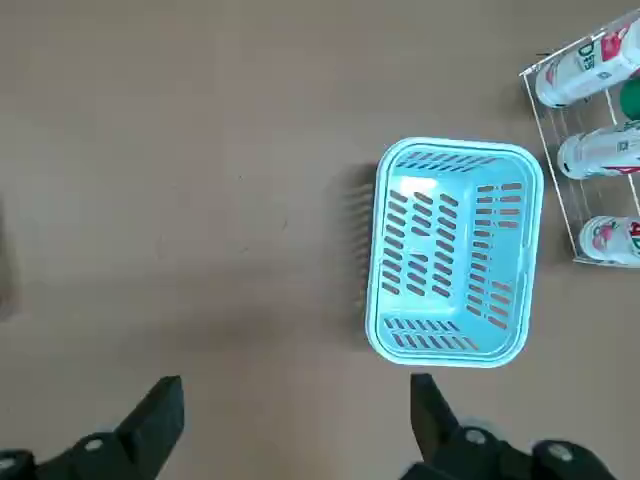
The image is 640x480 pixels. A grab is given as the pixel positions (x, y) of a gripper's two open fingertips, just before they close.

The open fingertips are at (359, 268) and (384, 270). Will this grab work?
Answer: Yes

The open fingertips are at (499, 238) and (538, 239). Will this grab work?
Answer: Yes

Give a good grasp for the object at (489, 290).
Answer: [[351, 265], [391, 263]]

